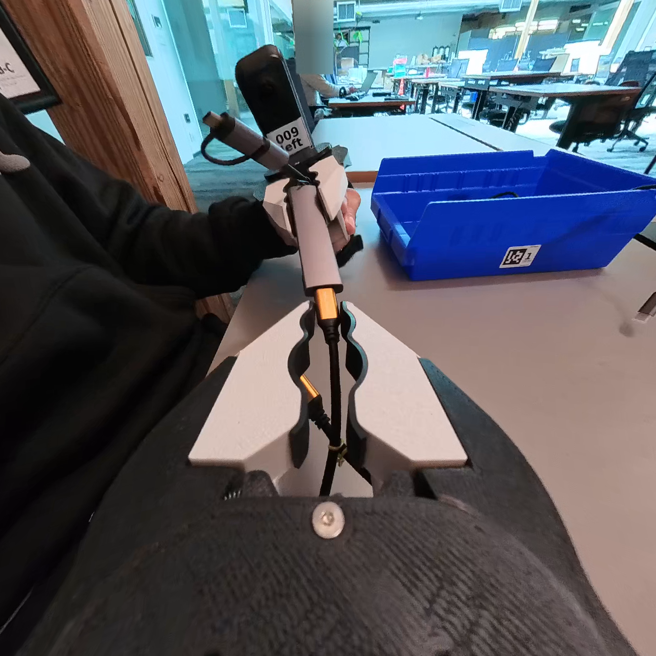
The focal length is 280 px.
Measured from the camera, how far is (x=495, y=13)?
4.68m

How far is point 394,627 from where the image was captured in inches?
1.52

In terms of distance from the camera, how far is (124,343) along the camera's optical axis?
0.866 feet

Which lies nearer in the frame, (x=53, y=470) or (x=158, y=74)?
(x=53, y=470)

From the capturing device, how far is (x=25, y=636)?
17.6 cm

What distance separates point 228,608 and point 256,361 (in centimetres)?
6.0

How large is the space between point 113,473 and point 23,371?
97 mm

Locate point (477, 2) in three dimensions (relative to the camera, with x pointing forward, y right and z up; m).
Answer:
(4.627, 2.507, 5.477)

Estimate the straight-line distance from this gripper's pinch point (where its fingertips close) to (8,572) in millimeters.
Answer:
269

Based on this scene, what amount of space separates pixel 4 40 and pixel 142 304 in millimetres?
577

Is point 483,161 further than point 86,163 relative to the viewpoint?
Yes

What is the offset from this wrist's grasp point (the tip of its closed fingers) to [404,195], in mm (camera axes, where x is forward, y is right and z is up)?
(311, 128, 209)

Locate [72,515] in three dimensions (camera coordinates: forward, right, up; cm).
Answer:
(19.6, -18.1, -13.3)

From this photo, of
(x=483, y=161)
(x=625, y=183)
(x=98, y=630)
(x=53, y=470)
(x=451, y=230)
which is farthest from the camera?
(x=483, y=161)

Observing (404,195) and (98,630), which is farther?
(404,195)

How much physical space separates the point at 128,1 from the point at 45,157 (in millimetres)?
4812

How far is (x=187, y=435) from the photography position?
6.8cm

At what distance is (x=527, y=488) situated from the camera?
5.8 centimetres

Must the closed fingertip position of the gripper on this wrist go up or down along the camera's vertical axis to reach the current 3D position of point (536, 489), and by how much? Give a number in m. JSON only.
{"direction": "down", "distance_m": 0.049}

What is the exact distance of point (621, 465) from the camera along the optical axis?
7.40 inches

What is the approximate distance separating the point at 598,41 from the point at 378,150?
21.625ft

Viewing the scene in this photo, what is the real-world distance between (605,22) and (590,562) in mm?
7553

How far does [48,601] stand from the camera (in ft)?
0.60

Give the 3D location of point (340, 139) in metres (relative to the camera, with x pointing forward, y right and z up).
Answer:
(1.050, 0.048, 0.720)

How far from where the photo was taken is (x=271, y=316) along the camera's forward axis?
31.4 centimetres

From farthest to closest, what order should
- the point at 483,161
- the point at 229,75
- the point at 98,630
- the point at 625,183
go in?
the point at 229,75
the point at 483,161
the point at 625,183
the point at 98,630

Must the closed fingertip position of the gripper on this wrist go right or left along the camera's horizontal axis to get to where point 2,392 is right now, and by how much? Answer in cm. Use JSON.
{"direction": "left", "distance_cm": 20.7}
